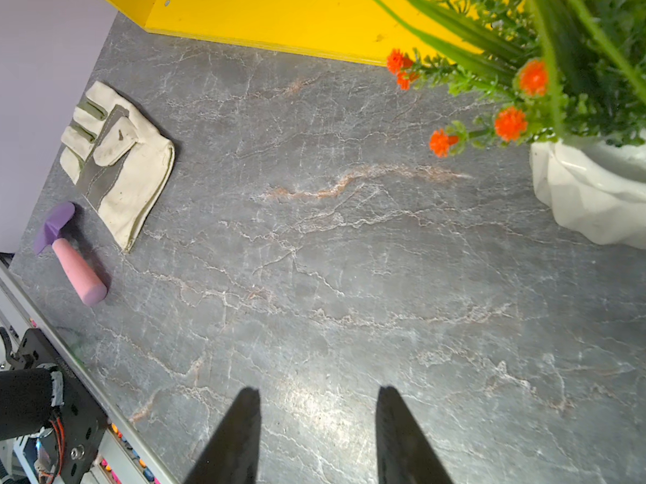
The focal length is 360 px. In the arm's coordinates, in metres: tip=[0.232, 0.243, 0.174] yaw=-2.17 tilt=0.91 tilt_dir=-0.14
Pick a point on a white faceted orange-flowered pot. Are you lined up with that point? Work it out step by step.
White faceted orange-flowered pot: pixel (618, 210)
Going straight down, the gripper lands at: (440, 367)
Gap right in the picture ≈ 0.092 m
Gap up in the picture ≈ 0.065 m
Picture right, in the arm's axes = (cos(yaw), sin(yaw)) = (cos(-2.17), sin(-2.17)) = (-0.564, -0.826)
Picture up, in the arm's axes = (-sin(yaw), cos(yaw)) = (0.826, -0.564)
Move = gap right · picture right + gap up · picture up = 0.092 · (-0.564, -0.826) + 0.065 · (0.826, -0.564) = (0.002, -0.113) m
Target = tip + move = (0.232, 0.243) + (0.002, -0.113) = (0.234, 0.130) m
Distance to move = √(0.002² + (-0.113)²) = 0.113 m
Lined up (within 0.02 m)? 0.113 ≥ 0.02, so no
